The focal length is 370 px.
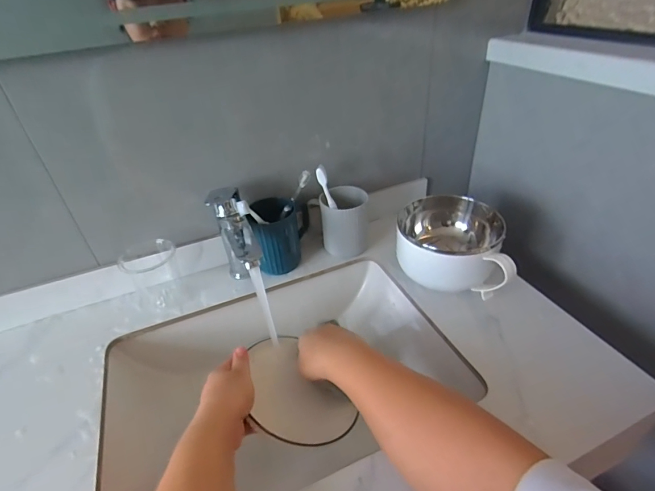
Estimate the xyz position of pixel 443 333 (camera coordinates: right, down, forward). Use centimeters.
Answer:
(16.2, 12.3, 52.2)

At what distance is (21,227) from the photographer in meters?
0.538

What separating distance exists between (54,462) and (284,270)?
1.224 feet

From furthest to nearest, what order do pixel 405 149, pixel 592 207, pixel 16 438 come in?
1. pixel 405 149
2. pixel 592 207
3. pixel 16 438

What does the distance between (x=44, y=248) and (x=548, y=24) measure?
2.952 ft

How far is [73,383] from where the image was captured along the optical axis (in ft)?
1.606

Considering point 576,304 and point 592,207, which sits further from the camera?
point 576,304

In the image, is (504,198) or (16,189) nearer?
(16,189)

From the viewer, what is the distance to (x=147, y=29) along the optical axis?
3.128 feet

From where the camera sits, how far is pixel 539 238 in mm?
676

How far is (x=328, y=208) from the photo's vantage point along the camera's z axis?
2.009 ft

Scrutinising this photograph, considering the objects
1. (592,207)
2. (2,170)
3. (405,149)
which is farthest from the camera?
(405,149)

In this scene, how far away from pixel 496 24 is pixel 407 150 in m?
0.256

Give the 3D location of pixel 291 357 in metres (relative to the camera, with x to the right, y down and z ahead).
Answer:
(-0.053, 0.165, 0.549)

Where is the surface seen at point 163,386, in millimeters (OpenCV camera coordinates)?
(-253, 217, 577)

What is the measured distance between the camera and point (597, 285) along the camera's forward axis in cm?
60.9

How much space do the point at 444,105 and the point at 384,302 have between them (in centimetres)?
38.3

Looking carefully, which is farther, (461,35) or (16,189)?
(461,35)

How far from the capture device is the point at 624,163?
1.664 feet

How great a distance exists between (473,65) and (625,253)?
402mm

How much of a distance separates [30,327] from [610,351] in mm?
833

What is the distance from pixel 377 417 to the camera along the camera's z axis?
1.268ft

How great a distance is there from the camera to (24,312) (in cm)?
57.7
